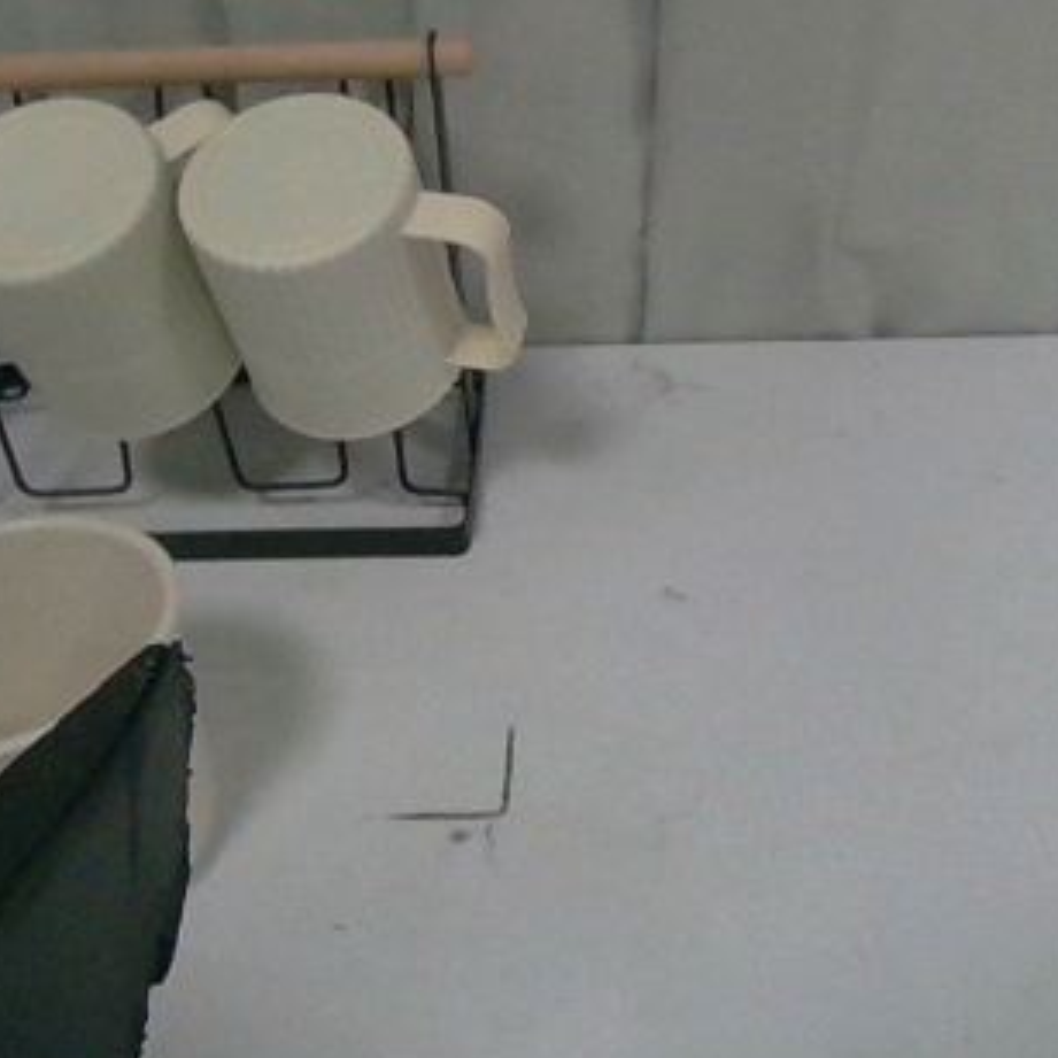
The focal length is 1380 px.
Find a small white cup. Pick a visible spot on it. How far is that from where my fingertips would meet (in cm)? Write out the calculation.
Where the fingertips would meet: pixel (691, 652), depth ≈ 10.0 cm
Small white cup: pixel (49, 208), depth ≈ 41.9 cm
Forward = object depth − fingertip depth = 41.9 − 10.0 = 31.9 cm
Right of the fingertips ≈ -17.1 cm
Down from the fingertips ≈ -6.4 cm
Straight-line distance = √(forward² + right² + down²) = √(31.9² + (-17.1)² + (-6.4)²) = 36.8 cm
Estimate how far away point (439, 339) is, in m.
0.459
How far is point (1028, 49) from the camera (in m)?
0.552
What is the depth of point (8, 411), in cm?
59.6
